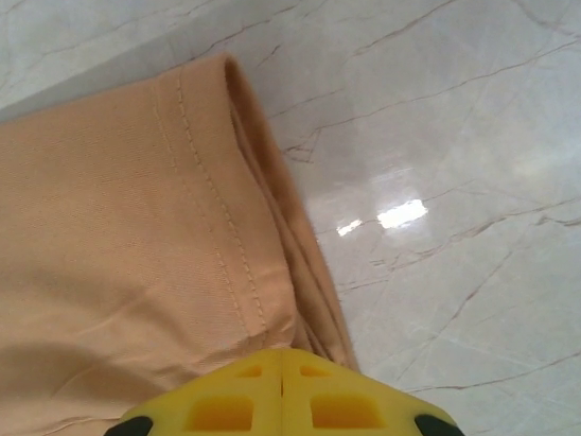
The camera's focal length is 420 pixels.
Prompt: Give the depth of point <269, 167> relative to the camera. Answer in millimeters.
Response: 116 mm

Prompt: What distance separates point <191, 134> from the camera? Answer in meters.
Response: 0.100 m

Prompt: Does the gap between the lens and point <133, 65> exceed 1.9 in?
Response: yes

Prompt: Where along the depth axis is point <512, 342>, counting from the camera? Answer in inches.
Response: 6.0 in

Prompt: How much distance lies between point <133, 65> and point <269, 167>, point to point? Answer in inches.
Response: 1.7 in

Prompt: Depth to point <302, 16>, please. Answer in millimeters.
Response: 103 mm

